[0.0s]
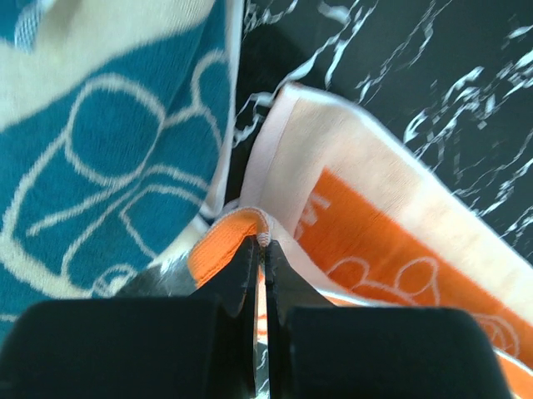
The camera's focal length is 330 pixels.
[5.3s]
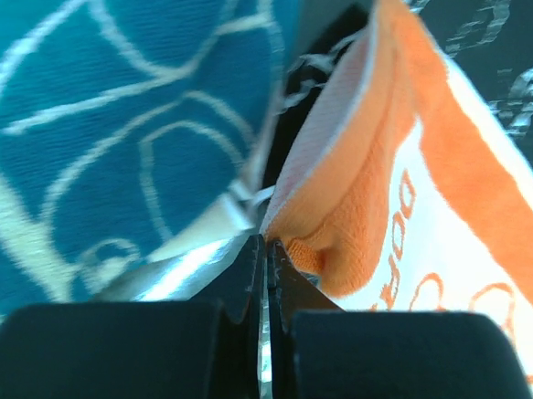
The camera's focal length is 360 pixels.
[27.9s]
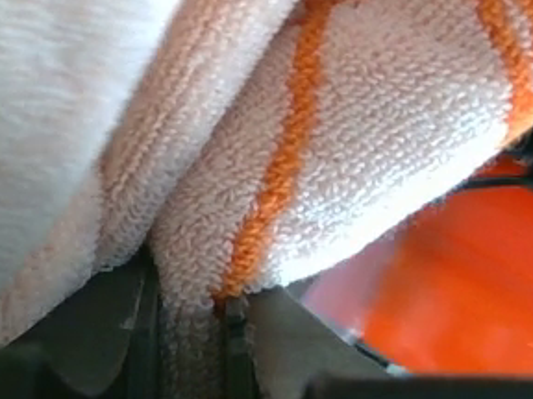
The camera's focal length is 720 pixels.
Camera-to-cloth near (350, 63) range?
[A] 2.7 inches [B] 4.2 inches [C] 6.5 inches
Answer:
B
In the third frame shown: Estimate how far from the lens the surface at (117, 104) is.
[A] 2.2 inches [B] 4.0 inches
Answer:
B
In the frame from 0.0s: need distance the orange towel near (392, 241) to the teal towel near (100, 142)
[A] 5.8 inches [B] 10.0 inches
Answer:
B
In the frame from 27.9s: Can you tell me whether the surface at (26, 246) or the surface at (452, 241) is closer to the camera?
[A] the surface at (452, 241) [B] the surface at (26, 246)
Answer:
B
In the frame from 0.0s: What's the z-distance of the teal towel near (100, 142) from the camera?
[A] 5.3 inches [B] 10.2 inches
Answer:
A
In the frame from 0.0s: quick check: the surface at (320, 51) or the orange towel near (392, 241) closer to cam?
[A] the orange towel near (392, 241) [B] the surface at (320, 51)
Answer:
B
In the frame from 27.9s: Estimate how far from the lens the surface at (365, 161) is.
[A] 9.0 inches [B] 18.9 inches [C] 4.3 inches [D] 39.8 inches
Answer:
C
